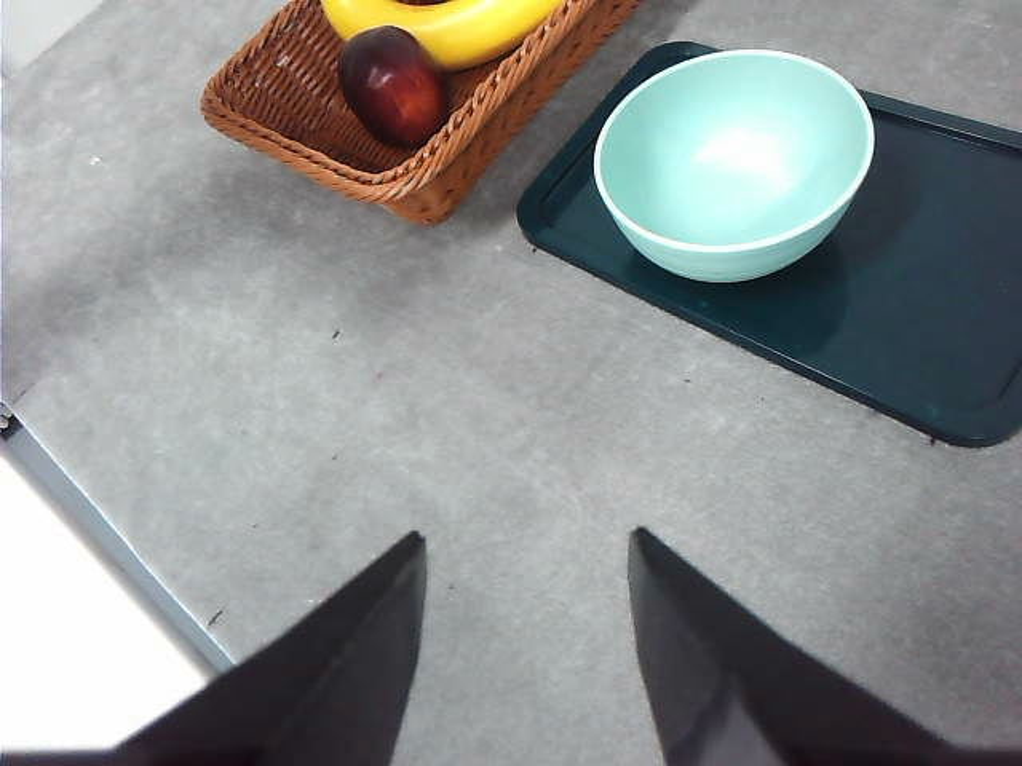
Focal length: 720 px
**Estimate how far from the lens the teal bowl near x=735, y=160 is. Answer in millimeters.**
It's about 373 mm away.

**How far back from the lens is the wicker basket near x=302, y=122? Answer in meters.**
The depth is 0.480 m.

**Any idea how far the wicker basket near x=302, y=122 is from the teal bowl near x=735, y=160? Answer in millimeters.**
Just about 283 mm.

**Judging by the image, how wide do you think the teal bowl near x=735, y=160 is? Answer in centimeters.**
Maybe 11.8 cm.

